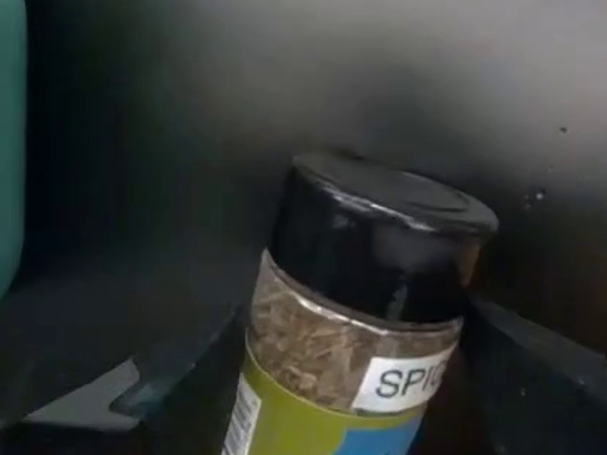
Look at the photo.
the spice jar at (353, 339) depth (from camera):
8.3 centimetres.
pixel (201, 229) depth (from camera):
13.9 centimetres.
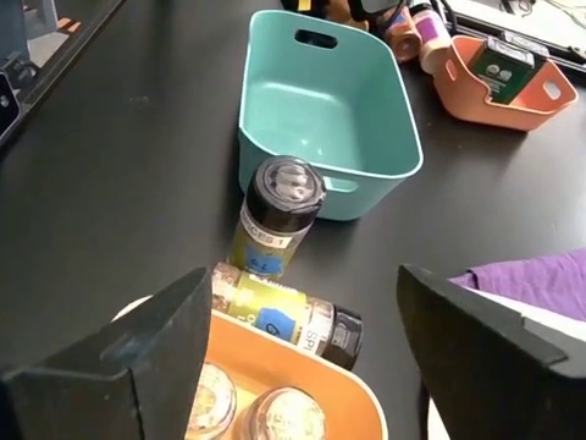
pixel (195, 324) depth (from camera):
8.7 centimetres.
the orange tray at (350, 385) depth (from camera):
22.2 centimetres.
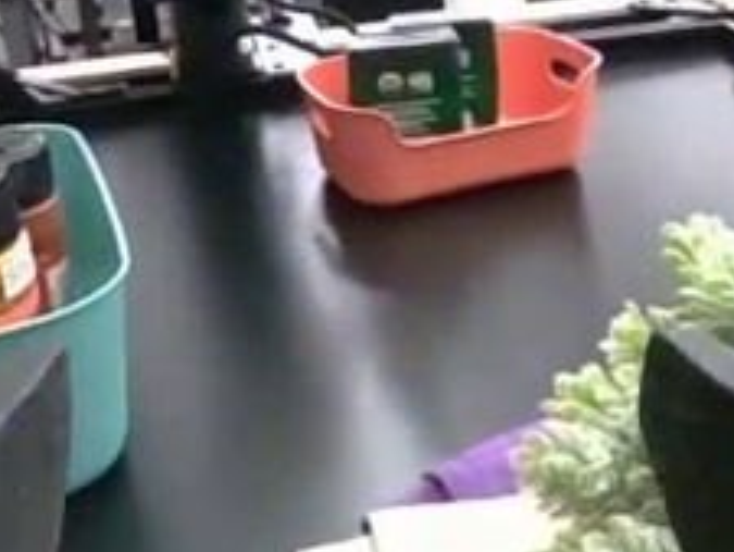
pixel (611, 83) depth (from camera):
70.9 centimetres.
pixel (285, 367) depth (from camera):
43.3 centimetres.
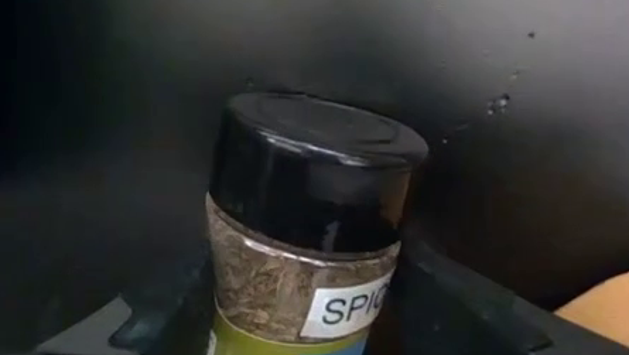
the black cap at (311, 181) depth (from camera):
8.1 centimetres.
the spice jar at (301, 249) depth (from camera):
8.4 centimetres.
